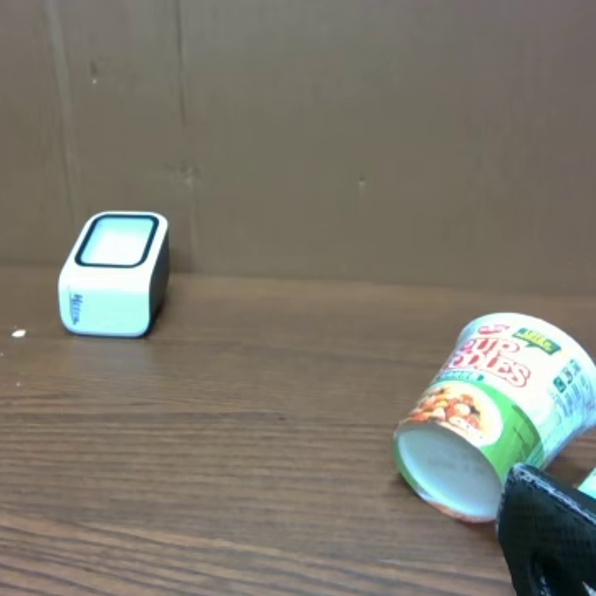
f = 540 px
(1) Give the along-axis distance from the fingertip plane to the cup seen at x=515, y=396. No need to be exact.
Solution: ~18 centimetres
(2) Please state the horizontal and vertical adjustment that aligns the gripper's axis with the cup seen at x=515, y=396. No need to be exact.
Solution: right 15 centimetres, then down 10 centimetres
